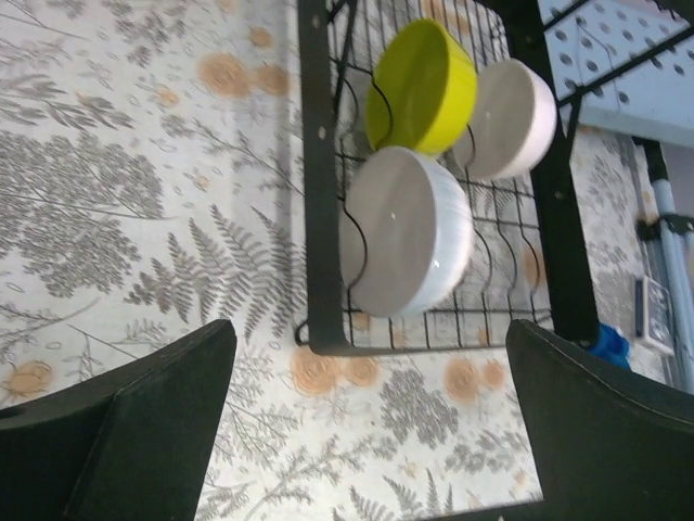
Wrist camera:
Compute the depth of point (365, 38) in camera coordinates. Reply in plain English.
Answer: The camera sees point (365, 38) at a depth of 0.461 meters.
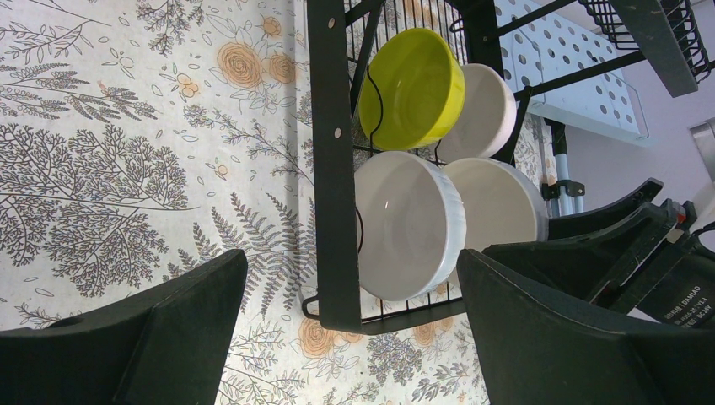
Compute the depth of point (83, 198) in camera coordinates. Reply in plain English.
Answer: The camera sees point (83, 198) at a depth of 0.219 meters.
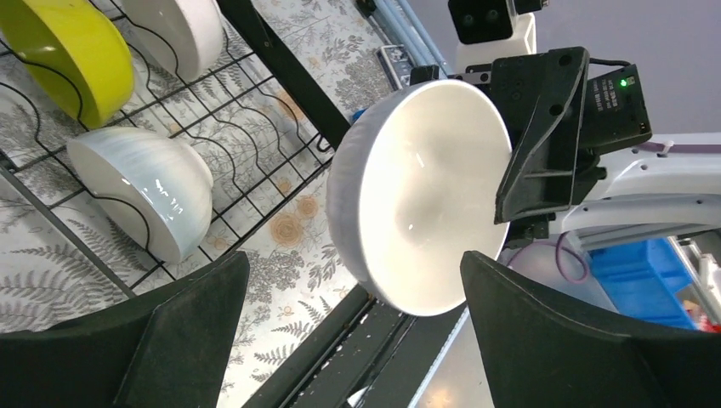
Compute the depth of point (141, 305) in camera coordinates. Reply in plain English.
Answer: The camera sees point (141, 305) at a depth of 0.087 meters.
